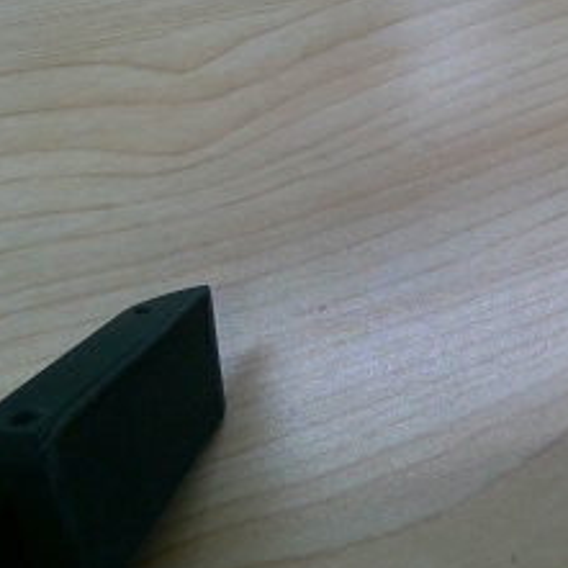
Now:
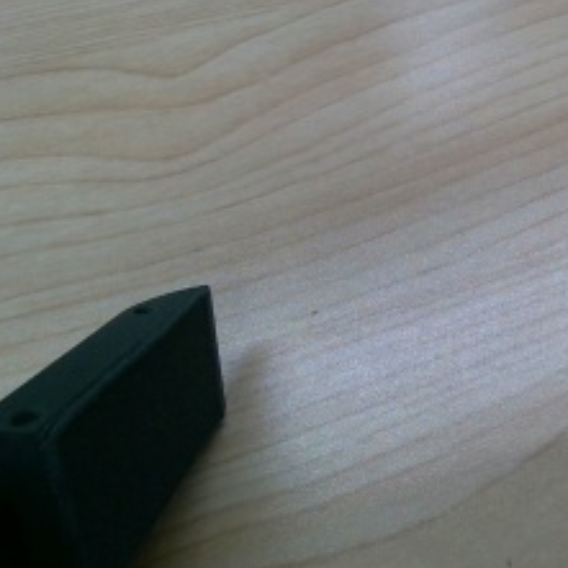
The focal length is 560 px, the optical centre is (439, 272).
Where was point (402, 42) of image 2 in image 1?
[411, 39]
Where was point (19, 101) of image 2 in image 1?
[30, 95]
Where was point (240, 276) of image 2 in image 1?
[248, 270]
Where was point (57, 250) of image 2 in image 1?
[67, 243]
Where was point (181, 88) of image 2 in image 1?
[191, 83]
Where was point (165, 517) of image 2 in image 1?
[173, 509]
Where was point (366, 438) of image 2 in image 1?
[372, 433]
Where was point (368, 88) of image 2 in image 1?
[377, 85]
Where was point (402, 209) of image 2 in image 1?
[410, 206]
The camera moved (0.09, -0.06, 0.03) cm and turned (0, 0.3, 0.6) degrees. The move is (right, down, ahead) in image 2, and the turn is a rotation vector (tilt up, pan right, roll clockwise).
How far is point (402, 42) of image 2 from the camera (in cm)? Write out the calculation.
In image 1: (411, 39)
Lens distortion: small
Without the rotation = (411, 39) rotated by (0, -0.3, -0.6) degrees = (406, 39)
Parallax in x = 406 - 402 = 4 px, too small to triangulate
Depth ~ 13.6 cm
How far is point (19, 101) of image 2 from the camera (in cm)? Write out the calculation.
In image 1: (30, 95)
Lens distortion: too large to triangulate
Depth ~ 12.8 cm
